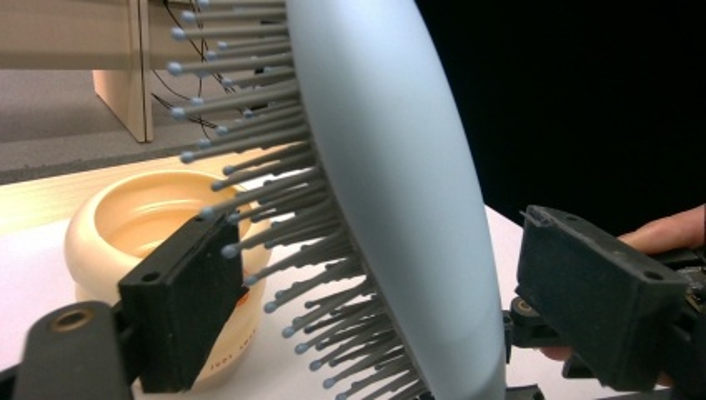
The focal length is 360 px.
Is the camera closer to the surface at (635, 362) than to the surface at (285, 309)? -> yes
The surface at (130, 325) vs the surface at (513, 372), which is nearer the lens? Reply in plain English. -> The surface at (130, 325) and the surface at (513, 372) differ in depth, and the closer of them is the surface at (130, 325).
Of the surface at (583, 272) and the surface at (210, 177), which lies nearer to the camera? Reply in plain English. -> The surface at (583, 272) and the surface at (210, 177) differ in depth, and the closer of them is the surface at (583, 272).
If you stretched a string from the surface at (635, 362) straight to the surface at (513, 372), how long would it be? Reply in plain English. -> distance from the surface at (635, 362) to the surface at (513, 372) is roughly 0.26 meters
Estimate depth: the surface at (350, 69). Reply in plain English. -> The distance from the camera to the surface at (350, 69) is 0.06 meters.
